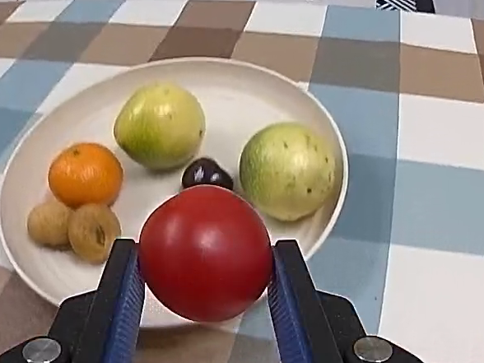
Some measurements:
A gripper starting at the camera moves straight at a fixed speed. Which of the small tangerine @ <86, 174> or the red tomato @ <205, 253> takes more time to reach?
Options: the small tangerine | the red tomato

the small tangerine

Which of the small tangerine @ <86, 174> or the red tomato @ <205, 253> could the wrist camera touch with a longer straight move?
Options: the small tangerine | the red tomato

the small tangerine

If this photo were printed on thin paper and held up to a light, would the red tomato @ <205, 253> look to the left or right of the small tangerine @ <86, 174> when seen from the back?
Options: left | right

left

